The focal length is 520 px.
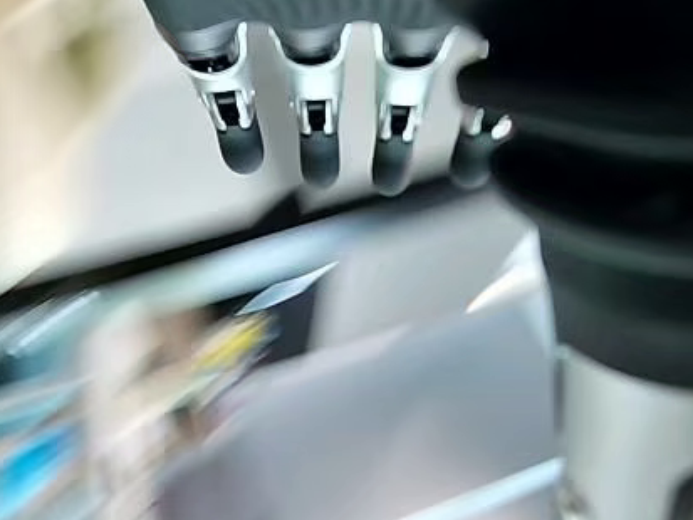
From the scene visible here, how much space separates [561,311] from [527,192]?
0.021m

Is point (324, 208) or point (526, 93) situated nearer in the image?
point (526, 93)

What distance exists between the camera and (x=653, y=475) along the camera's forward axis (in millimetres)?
81

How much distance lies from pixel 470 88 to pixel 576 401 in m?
0.054

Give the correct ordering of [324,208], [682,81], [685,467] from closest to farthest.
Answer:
[682,81] < [685,467] < [324,208]

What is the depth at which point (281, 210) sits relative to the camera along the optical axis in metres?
0.277

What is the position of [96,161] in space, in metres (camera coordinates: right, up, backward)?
(-0.131, 0.051, -0.289)

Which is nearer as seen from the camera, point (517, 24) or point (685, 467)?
point (517, 24)

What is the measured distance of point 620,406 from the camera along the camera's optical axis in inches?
2.94

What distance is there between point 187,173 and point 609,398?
0.258m

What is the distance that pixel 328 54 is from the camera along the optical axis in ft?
0.443

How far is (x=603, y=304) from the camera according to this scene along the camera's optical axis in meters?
0.066

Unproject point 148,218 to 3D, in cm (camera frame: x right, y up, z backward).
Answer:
(-9.9, 2.0, -27.3)

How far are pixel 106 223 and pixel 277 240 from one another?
82 mm

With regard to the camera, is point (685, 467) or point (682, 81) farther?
point (685, 467)

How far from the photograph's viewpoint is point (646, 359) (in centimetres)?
6.7

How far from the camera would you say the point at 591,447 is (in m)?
0.085

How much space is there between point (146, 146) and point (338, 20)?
257mm

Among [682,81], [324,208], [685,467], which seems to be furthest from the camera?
[324,208]

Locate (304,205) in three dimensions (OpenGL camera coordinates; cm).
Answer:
(-2.2, 2.9, -27.9)

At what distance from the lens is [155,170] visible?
0.293 m

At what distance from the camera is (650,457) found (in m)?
0.079
